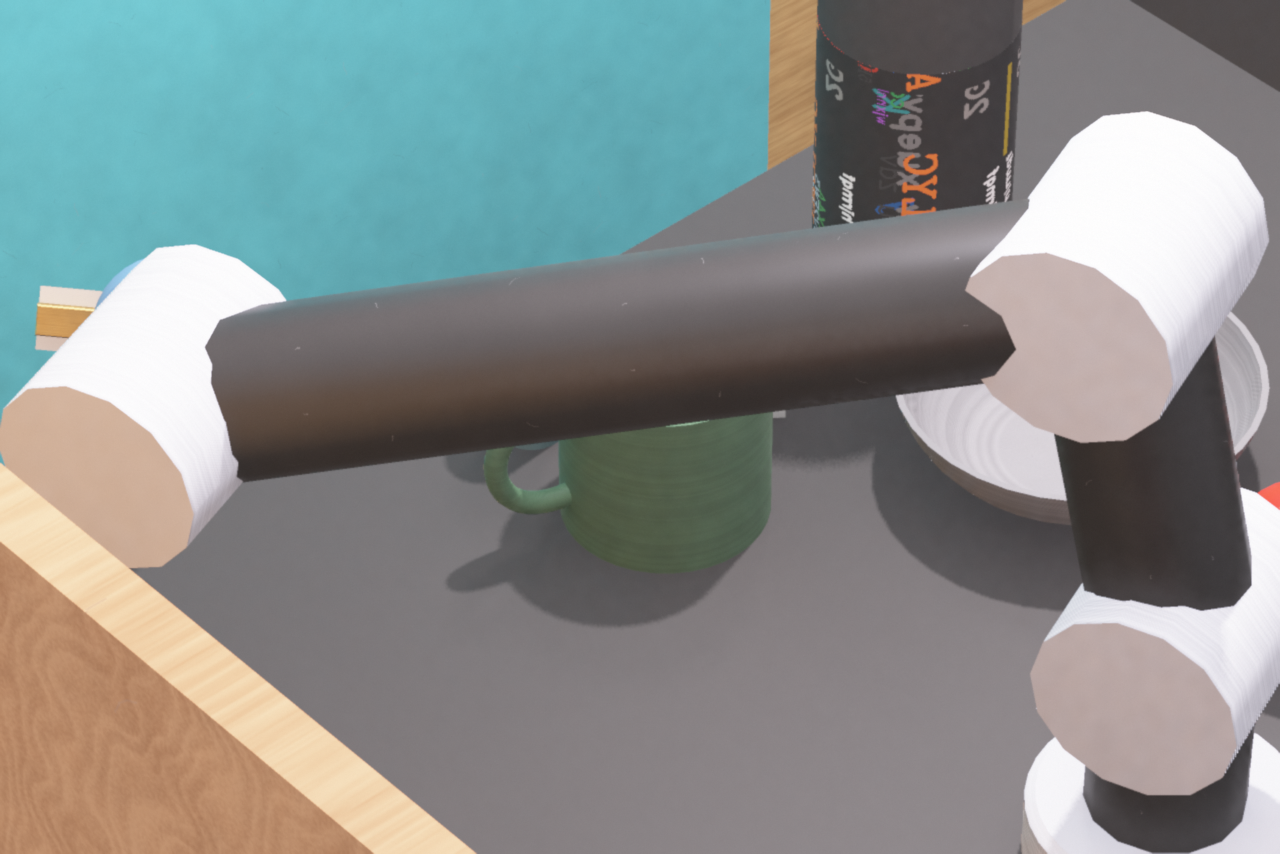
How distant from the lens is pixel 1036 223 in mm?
1847

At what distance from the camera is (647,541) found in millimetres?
2169

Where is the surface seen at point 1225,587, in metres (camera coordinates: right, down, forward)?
(0.218, 0.060, 1.931)

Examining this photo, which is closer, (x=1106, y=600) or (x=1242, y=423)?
(x=1106, y=600)

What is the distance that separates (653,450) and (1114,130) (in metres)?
0.324

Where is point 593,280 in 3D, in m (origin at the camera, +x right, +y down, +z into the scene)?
(-0.017, -0.053, 1.883)

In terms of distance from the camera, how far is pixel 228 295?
1.915m

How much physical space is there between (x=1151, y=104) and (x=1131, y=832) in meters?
0.521

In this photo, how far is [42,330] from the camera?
2072 millimetres

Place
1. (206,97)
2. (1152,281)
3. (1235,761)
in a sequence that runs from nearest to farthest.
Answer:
(1152,281) < (1235,761) < (206,97)

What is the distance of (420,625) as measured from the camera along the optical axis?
7.075 ft

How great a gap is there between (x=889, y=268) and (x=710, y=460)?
29.7 cm

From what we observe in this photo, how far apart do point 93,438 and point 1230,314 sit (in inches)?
22.75

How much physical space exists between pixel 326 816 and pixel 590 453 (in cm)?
78.0

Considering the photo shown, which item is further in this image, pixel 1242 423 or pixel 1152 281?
pixel 1242 423

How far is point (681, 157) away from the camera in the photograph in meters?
2.752

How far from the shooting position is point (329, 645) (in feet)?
7.046

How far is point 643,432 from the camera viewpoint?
2130 mm

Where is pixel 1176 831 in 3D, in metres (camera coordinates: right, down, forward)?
(0.207, 0.156, 1.999)

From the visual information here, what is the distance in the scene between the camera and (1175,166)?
6.116 ft

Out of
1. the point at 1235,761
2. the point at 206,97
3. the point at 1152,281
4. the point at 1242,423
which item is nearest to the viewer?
the point at 1152,281

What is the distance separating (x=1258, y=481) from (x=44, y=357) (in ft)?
2.006

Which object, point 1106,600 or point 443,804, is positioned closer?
point 1106,600
